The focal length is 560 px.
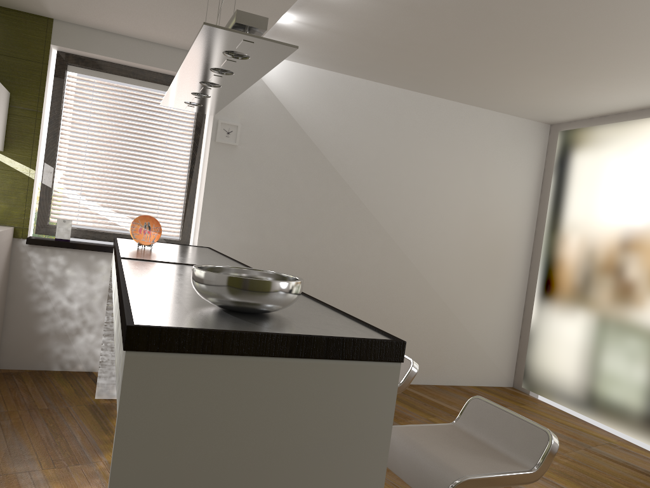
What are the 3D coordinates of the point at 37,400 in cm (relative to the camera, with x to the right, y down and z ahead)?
(-191, 104, 374)

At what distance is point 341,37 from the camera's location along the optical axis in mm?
4034

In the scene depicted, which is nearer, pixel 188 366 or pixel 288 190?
pixel 188 366

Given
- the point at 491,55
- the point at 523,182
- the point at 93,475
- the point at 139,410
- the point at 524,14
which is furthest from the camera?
the point at 523,182

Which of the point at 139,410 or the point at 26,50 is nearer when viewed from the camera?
the point at 139,410

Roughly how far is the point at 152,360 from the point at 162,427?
0.15 metres

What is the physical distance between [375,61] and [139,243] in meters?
2.40

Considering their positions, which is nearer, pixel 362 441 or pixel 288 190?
pixel 362 441

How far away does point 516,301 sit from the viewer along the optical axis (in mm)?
5828

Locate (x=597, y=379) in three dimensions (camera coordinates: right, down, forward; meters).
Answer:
(2.37, 1.17, 4.90)

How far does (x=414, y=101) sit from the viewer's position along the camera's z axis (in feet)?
17.2

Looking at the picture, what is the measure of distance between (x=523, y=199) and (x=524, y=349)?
1540 millimetres

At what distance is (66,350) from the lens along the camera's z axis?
4.42m

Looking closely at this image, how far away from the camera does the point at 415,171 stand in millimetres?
5291

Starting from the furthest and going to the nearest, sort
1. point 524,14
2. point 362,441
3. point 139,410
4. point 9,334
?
point 9,334, point 524,14, point 362,441, point 139,410

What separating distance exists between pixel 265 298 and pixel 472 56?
3237 millimetres

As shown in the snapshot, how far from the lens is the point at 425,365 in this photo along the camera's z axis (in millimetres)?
5489

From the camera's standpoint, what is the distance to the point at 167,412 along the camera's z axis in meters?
1.21

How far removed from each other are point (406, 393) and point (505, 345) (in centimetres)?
136

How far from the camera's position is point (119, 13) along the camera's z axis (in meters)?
3.89

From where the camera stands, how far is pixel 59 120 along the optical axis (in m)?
4.43

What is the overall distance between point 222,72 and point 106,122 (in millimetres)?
2434

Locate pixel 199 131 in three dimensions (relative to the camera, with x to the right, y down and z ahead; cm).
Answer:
(-107, -96, 482)
